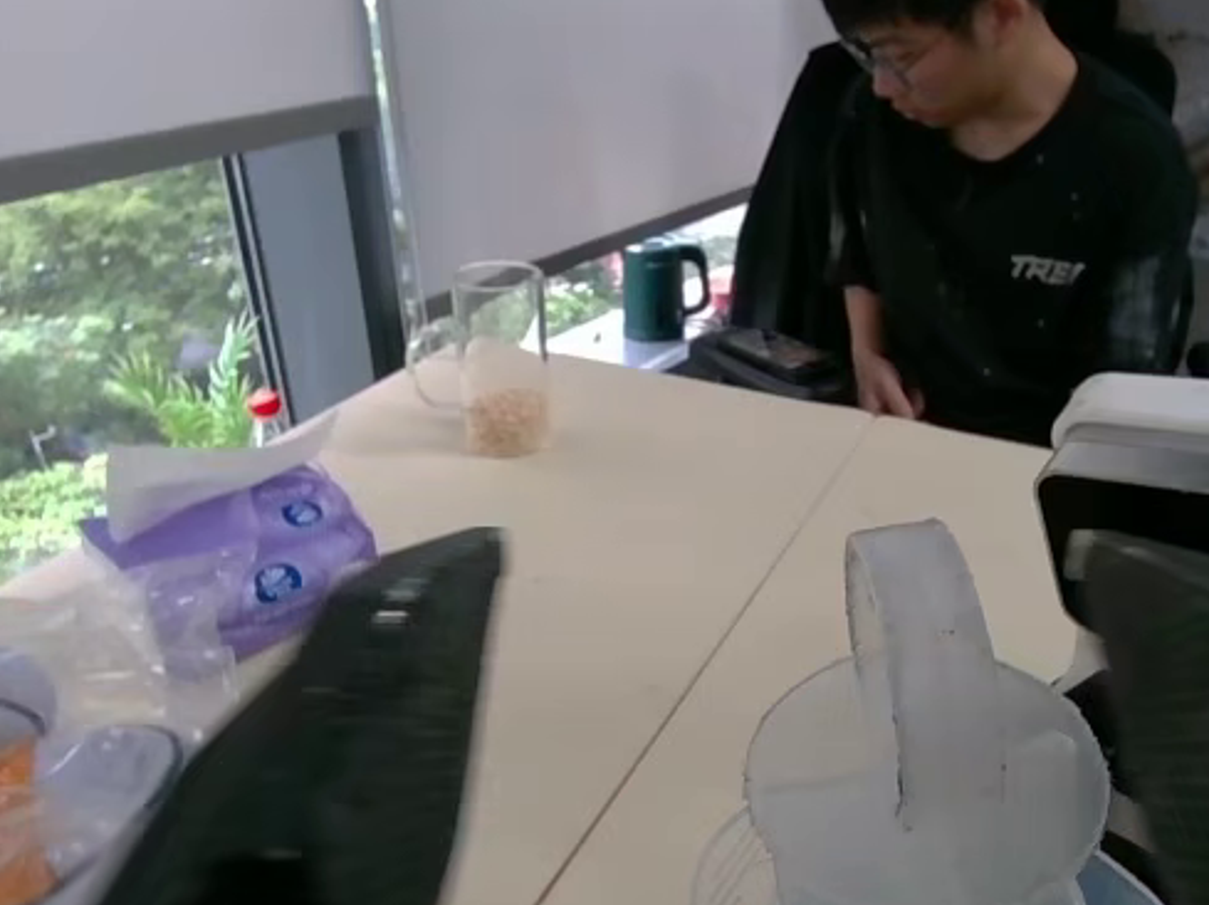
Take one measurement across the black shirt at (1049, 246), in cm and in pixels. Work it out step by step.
Physical size ~ 37.6 cm
Edges: (835, 237), (1188, 253)
Size in pixels = sqrt((1188 - 835)**2 + (253 - 237)**2) = 353 px
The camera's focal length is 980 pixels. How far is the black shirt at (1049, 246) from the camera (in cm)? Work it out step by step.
Distance = focal length * physical size / size in pixels = 980 * 37.6 / 353 = 104.4 cm
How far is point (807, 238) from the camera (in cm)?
121.6
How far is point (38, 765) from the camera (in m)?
0.349
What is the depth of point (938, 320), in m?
1.059
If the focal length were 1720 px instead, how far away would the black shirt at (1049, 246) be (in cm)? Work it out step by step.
Distance = focal length * physical size / size in pixels = 1720 * 37.6 / 353 = 183.2 cm
